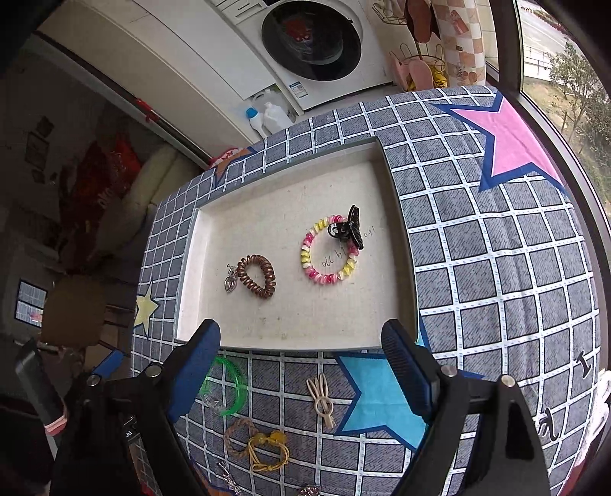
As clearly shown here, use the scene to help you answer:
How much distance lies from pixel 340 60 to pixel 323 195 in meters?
1.01

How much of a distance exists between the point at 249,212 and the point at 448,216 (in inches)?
10.09

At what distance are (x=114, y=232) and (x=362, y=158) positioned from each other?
151.1cm

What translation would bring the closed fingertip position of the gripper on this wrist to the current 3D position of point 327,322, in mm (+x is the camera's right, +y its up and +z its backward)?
(26, -22, -89)

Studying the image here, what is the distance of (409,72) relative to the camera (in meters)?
0.77

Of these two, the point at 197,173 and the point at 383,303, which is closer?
the point at 383,303

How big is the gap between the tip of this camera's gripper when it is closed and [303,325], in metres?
0.10

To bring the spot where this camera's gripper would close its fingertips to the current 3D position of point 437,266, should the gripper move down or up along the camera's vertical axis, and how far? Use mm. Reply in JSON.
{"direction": "up", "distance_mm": 31}

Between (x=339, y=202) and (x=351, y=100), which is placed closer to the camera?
(x=339, y=202)

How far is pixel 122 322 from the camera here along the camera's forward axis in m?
1.56

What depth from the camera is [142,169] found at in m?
1.00

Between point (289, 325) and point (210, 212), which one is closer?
point (289, 325)

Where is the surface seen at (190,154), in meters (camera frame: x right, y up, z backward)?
(-0.638, 0.621, -1.173)

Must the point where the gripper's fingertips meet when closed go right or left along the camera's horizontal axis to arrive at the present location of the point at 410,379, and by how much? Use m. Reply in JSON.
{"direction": "right", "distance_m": 0.042}

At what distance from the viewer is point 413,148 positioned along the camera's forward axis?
0.23 m

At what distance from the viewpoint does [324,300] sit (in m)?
0.23

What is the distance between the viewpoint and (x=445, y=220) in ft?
0.63

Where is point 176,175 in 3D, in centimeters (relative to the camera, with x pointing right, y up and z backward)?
(-70.7, 49.1, -116.1)

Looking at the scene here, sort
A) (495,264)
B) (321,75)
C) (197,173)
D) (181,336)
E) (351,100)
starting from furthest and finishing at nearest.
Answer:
1. (197,173)
2. (351,100)
3. (321,75)
4. (181,336)
5. (495,264)

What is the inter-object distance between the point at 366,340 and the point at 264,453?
0.589ft

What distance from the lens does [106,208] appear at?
1441 millimetres

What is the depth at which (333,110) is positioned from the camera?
31.2cm

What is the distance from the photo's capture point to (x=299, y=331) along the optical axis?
0.752 feet

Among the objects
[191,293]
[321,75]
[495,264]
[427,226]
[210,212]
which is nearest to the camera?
[495,264]

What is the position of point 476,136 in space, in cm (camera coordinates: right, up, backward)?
(21.4, 15.0, -19.3)

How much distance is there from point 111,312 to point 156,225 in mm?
1692

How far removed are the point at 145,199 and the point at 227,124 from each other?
1.836 feet
